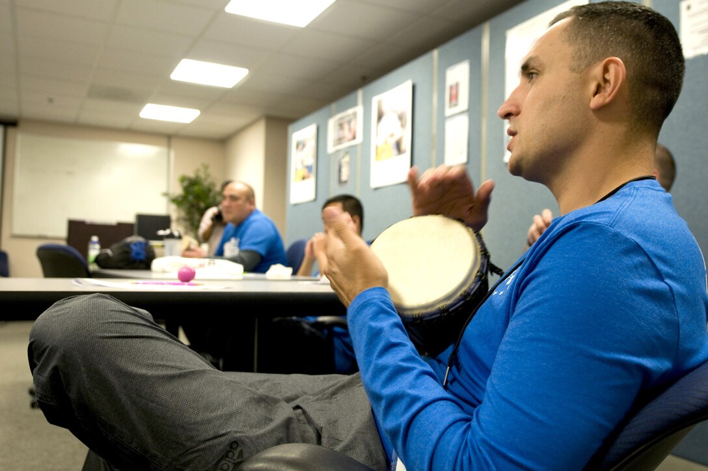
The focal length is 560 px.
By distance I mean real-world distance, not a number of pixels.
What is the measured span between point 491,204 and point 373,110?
1.77 metres

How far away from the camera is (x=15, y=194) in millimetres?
7801

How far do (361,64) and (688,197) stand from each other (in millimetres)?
3612

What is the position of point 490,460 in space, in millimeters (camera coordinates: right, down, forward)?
(141, 232, 574)

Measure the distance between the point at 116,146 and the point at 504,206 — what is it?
683 cm

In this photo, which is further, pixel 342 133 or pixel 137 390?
pixel 342 133

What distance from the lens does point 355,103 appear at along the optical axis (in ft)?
16.6

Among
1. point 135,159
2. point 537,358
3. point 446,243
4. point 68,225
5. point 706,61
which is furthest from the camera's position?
point 135,159

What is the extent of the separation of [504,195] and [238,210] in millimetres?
1795

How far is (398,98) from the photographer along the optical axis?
14.5 ft

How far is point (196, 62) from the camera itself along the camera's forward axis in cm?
529

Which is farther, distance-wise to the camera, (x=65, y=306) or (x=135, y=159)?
(x=135, y=159)

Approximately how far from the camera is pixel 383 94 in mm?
4656

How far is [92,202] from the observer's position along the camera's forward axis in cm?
830

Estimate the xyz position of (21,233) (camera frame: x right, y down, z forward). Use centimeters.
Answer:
(-468, -3, 784)

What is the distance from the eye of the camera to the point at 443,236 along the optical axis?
99 centimetres

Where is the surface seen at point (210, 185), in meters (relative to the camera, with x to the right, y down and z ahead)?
(-2.18, -0.76, 8.46)

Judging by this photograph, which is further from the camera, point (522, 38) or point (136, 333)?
point (522, 38)

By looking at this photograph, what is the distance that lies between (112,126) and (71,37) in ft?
11.8

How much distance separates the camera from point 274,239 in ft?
11.7

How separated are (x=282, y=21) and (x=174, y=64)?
1.55 m

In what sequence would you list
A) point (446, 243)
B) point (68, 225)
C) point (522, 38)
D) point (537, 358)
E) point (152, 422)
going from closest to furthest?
point (537, 358), point (152, 422), point (446, 243), point (522, 38), point (68, 225)

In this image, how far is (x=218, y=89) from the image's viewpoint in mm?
6145
